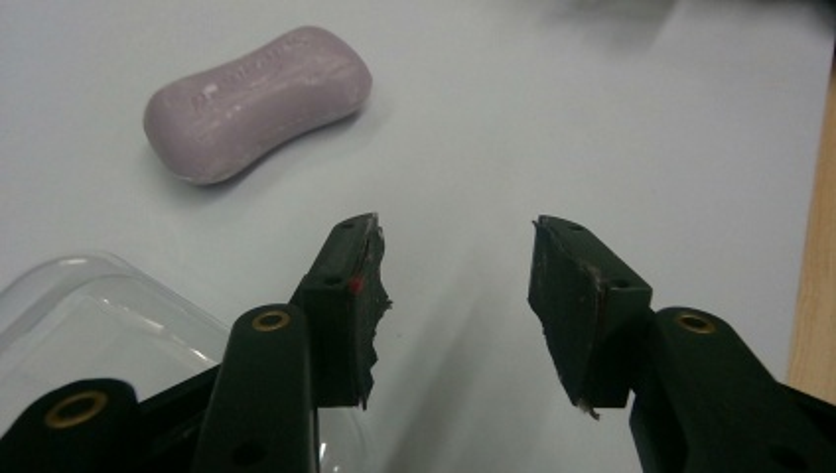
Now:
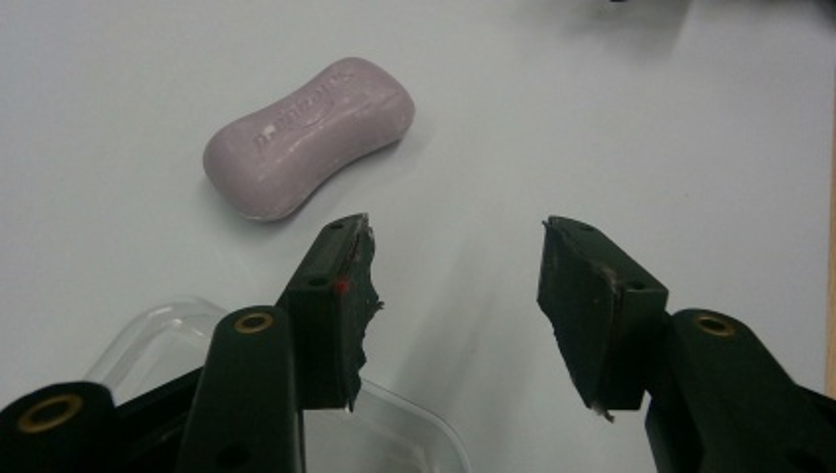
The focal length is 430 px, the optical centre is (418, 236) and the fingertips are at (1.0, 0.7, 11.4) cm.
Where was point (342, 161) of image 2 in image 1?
[290, 130]
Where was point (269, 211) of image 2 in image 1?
[201, 173]
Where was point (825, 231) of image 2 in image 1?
[804, 232]
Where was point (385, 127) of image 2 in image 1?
[336, 97]
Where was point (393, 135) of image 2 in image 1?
[345, 106]
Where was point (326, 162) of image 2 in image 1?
[269, 128]
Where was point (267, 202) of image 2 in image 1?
[199, 162]
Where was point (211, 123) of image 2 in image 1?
[153, 79]
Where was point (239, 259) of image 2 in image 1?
[172, 223]
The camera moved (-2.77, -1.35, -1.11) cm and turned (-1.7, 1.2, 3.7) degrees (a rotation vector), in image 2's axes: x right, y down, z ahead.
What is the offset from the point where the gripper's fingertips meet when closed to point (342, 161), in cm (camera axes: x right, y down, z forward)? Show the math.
Same point in image 1: (290, 130)
Lens distortion: small
Corrected for the turn = (290, 130) rotated by (1.7, -1.2, -3.7) degrees = (272, 125)
Disparity in x = 272 − 342 = -70 px
Pixels from centre = 272 − 418 = -146 px
Depth = (focal length × move right − pixels from centre × move ahead) ÷ disparity = (430 × (-2.77) − (-146) × (-1.11)) ÷ (-70) = (-1191.1 − 162.06) ÷ (-70) = -1353.16 ÷ (-70) = 19.3 cm
Right of the camera = (x − centre x) × depth ÷ focal length = (342 − 418) × 19.3 ÷ 430 = -3.4 cm
Down from the camera = (y − centre y) × depth ÷ focal length = (161 − 236) × 19.3 ÷ 430 = -3.4 cm
From the fingertips = (right, down, depth) − fingertips = (-3.4, -3.4, 19.3) − (1.0, 0.7, 11.4) = (-4.4, -4.1, 7.9) cm
If I closed now, would that point be between the fingertips? no
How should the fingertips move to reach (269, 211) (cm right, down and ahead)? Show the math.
Same point in image 1: (201, 173)
Lens distortion: small
Corrected for the turn = (201, 173) rotated by (1.7, -1.2, -3.7) degrees = (185, 174)
Disparity in x = 185 − 269 = -84 px
Pixels from centre = 185 − 418 = -233 px
Depth = (focal length × move right − pixels from centre × move ahead) ÷ disparity = (430 × (-2.77) − (-233) × (-1.11)) ÷ (-84) = (-1191.1 − 258.63) ÷ (-84) = -1449.73 ÷ (-84) = 17.3 cm
Right of the camera = (x − centre x) × depth ÷ focal length = (269 − 418) × 17.3 ÷ 430 = -6.0 cm
Down from the camera = (y − centre y) × depth ÷ focal length = (211 − 236) × 17.3 ÷ 430 = -1.0 cm
From the fingertips = (right, down, depth) − fingertips = (-6.0, -1.0, 17.3) − (1.0, 0.7, 11.4) = (-7.0, -1.7, 5.9) cm
If I closed now, would that point be between the fingertips? no
